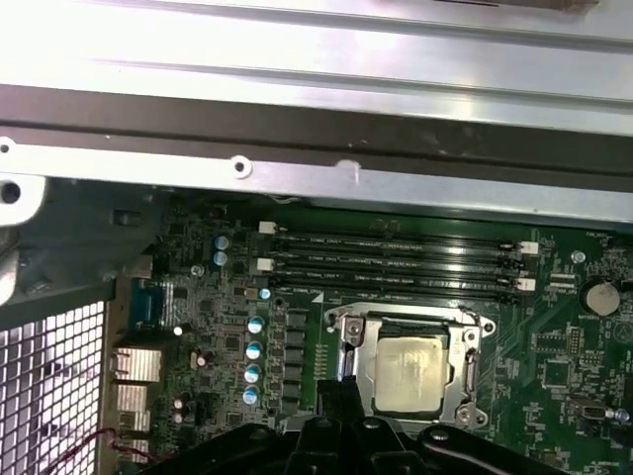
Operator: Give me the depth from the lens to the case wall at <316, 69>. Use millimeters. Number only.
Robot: 256
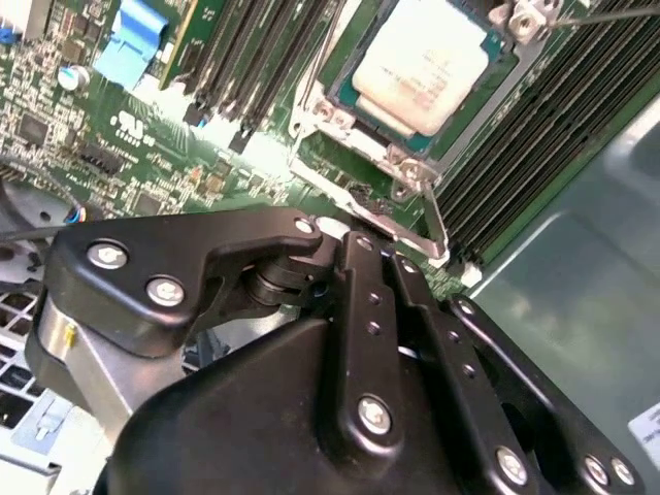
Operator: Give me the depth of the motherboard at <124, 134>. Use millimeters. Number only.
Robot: 185
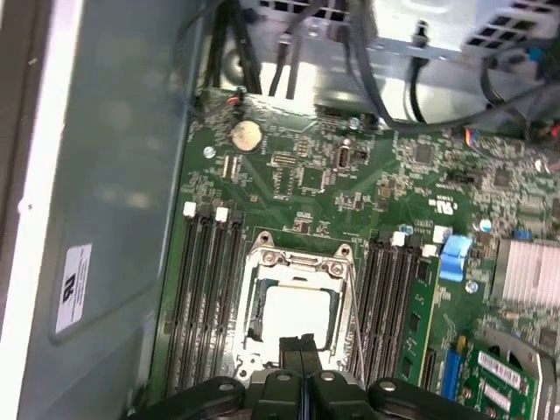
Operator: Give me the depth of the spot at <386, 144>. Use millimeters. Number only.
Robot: 239
